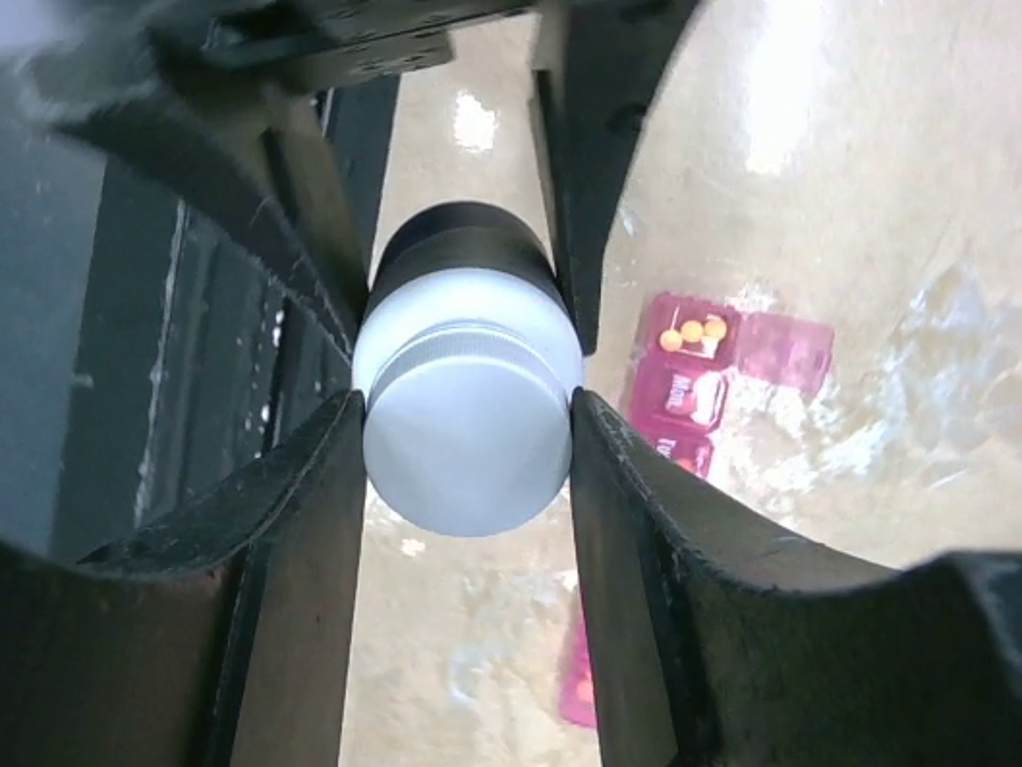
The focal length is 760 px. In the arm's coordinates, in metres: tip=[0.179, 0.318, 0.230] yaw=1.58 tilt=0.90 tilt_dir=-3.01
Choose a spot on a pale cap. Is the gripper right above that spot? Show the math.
Pale cap: at (464, 454)
Spot straight below the gripper: (469, 406)
Gap right in the picture ~ 0.001 m
Gap up in the picture ~ -0.008 m
Picture right, in the arm's axes = (cos(yaw), sin(yaw)) = (cos(1.58), sin(1.58)) = (-0.009, 1.000)
Picture up, in the arm's axes = (-sin(yaw), cos(yaw)) = (-1.000, -0.009)
Move = gap right * picture right + gap up * picture up = 0.001 * (-0.009, 1.000) + (-0.008) * (-1.000, -0.009) = (0.008, 0.001) m
Goal = tip + move = (0.179, 0.318) + (0.008, 0.001) = (0.187, 0.319) m
Length of the move = sqrt(0.008**2 + 0.001**2) = 0.008 m
Lined up (within 0.02 m)? 0.008 < 0.02, so yes
